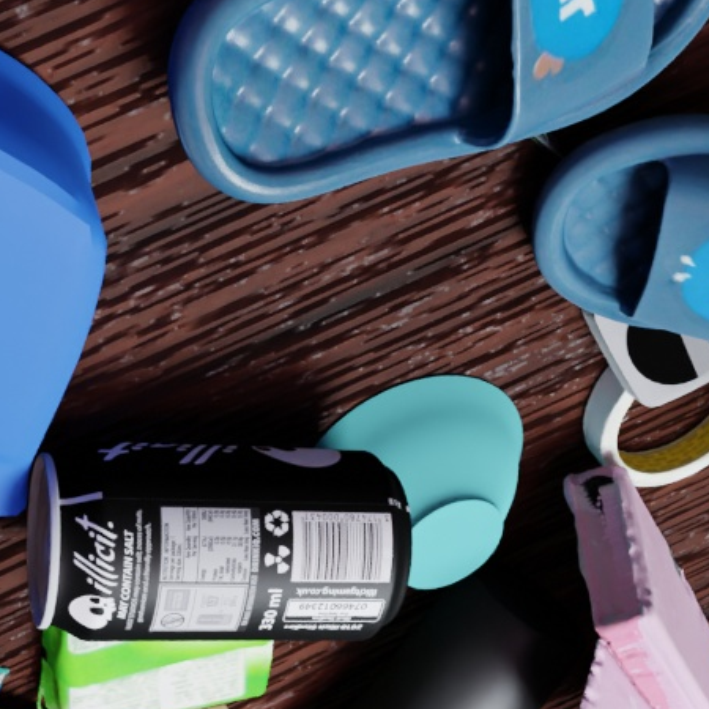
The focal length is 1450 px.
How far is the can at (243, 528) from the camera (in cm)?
59.1
